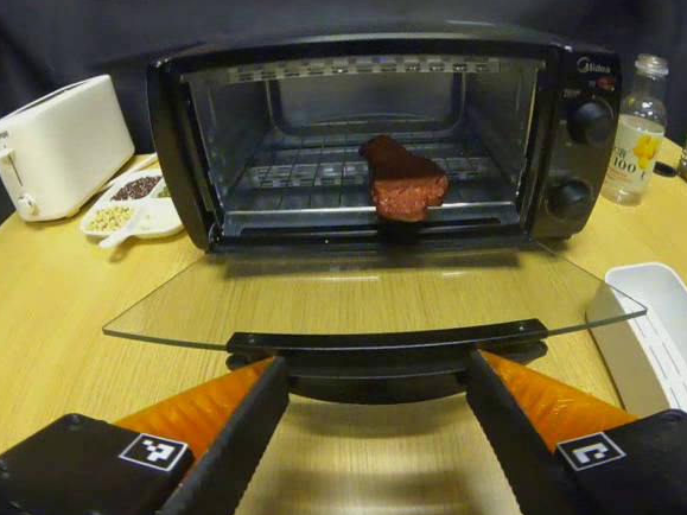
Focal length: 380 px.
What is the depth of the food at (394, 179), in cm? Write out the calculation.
True size ~ 6.2 cm
Opposite edges: (369, 185), (441, 169)
Size in pixels = sqrt((441 - 369)**2 + (185 - 169)**2) = 74 px
Depth = focal length * true size / size in pixels = 380 * 6.2 / 74 = 31.8 cm
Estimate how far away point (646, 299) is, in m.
0.235
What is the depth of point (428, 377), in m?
0.137
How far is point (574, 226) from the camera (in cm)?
29.5
